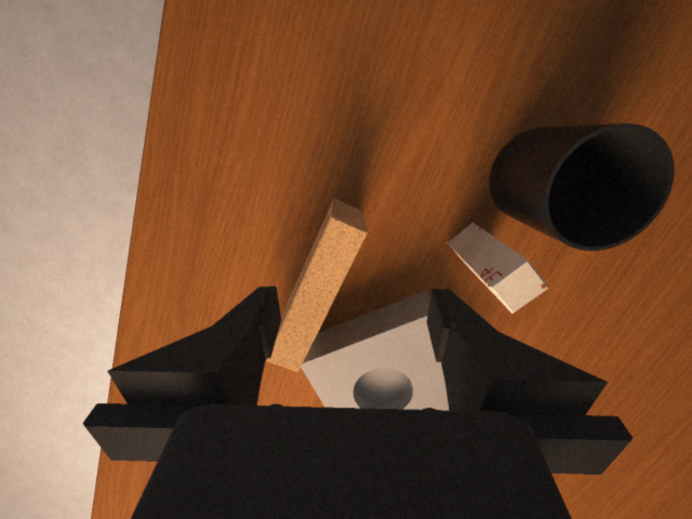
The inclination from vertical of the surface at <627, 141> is 0°.
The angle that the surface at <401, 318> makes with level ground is 89°.
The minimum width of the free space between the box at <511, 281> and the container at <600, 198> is 1.7 cm.
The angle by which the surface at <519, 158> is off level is 90°.
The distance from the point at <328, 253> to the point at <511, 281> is 8.9 cm.
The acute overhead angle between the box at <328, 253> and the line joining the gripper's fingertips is 66°.
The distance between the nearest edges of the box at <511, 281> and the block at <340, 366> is 3.2 cm.
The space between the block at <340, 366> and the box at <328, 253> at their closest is 0.8 cm.
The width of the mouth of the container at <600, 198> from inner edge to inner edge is 5.3 cm.
